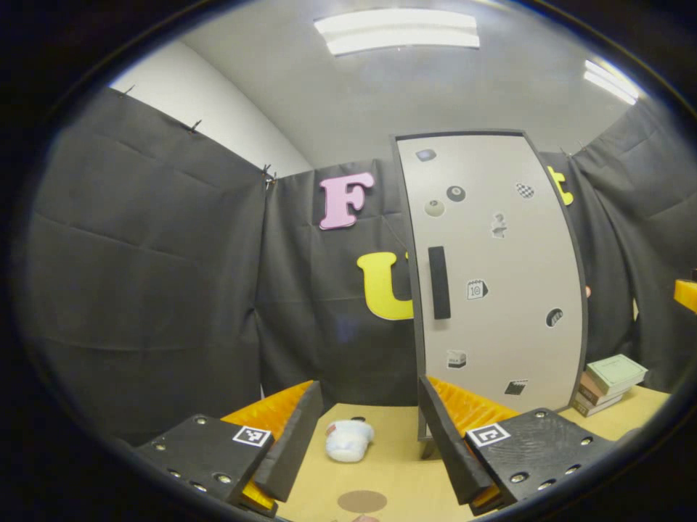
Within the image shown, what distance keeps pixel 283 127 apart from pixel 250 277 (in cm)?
220.7

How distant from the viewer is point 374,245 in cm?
101.6

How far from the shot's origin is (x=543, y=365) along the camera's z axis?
298 mm

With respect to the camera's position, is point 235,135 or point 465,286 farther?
point 235,135

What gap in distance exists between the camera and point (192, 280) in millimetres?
776

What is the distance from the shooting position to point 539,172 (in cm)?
38.6

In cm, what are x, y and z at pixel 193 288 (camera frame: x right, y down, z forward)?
(-62.2, 11.9, 77.4)

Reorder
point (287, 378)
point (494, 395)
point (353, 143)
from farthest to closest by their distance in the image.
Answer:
point (353, 143), point (287, 378), point (494, 395)

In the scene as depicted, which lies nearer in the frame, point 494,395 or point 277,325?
point 494,395

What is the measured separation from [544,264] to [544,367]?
24.8cm

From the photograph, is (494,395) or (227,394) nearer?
(494,395)

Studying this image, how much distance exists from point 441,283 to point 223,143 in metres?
1.886

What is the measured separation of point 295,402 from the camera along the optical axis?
0.364 feet

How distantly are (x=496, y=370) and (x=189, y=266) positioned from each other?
104.5 centimetres

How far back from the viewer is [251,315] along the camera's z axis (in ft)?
3.433

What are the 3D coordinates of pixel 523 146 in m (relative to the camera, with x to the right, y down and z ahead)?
(0.459, -0.356, 0.417)

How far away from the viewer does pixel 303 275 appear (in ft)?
3.500

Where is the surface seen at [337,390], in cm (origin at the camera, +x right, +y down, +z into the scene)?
(-6.1, 65.5, 89.0)

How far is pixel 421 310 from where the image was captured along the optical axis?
1.358 ft

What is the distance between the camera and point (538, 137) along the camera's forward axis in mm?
1618

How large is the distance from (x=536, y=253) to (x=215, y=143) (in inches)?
56.38

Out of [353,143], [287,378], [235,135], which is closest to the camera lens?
[287,378]

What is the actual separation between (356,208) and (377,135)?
1935mm
